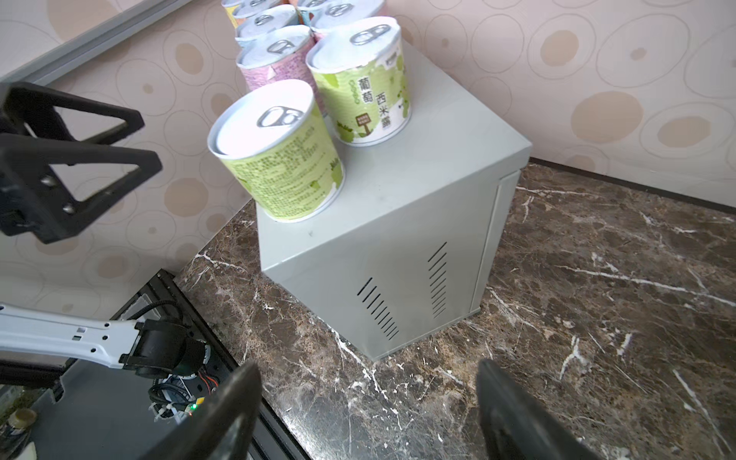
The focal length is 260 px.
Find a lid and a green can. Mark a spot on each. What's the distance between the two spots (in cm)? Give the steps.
Lid: at (272, 110), depth ≈ 17.0 cm
Green can: at (269, 139), depth ≈ 15.0 cm
Difference across the image ≈ 2.5 cm
Depth difference = 17.0 − 15.0 = 2.0 cm
Distance = √(difference across the image² + depth difference²) = √(2.5² + 2.0²) = 3.2 cm
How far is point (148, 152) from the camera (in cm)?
20.7
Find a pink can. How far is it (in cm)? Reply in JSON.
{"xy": [274, 59], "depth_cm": 21.9}
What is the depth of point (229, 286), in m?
0.625
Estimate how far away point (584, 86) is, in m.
0.486
